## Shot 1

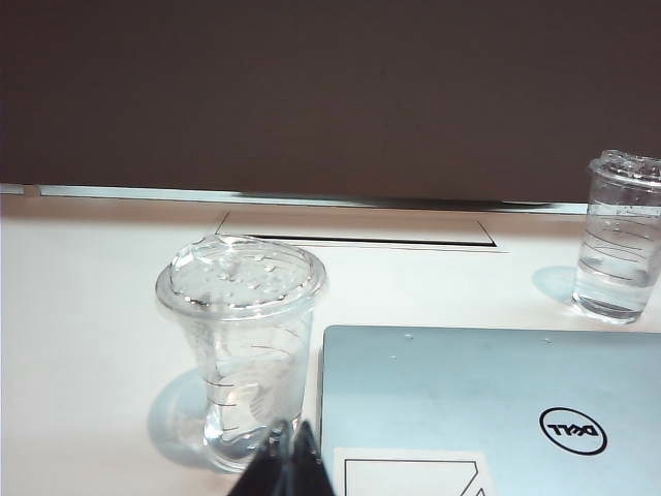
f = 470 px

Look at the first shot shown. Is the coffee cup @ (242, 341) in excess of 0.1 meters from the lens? Yes
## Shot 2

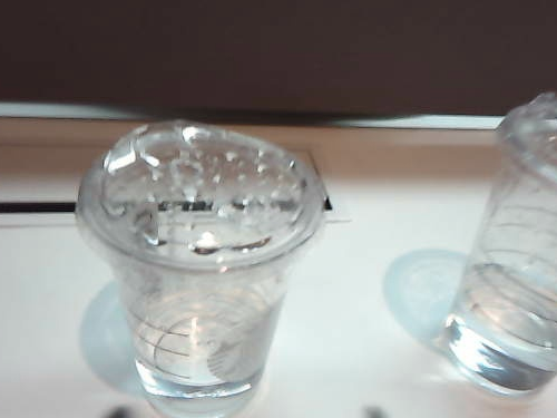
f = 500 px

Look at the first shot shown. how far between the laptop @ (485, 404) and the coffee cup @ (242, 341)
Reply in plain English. 0.181 meters
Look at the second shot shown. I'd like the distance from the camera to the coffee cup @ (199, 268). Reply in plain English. It's about 0.177 meters away.
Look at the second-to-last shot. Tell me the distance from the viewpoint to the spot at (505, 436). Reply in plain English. It's roughly 0.298 meters from the lens.
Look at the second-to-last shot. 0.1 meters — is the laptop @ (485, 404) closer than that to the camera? No
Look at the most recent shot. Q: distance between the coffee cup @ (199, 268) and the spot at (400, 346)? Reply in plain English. It's about 0.174 meters.
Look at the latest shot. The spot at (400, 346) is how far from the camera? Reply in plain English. I'd say 0.304 meters.
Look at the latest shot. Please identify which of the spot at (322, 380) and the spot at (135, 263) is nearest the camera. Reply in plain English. The spot at (135, 263) sits closer.
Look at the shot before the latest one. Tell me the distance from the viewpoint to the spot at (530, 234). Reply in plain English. 0.667 meters or so.
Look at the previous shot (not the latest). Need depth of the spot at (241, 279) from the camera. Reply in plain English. That's 0.260 meters.
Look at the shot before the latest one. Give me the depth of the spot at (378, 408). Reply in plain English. 0.316 meters, roughly.
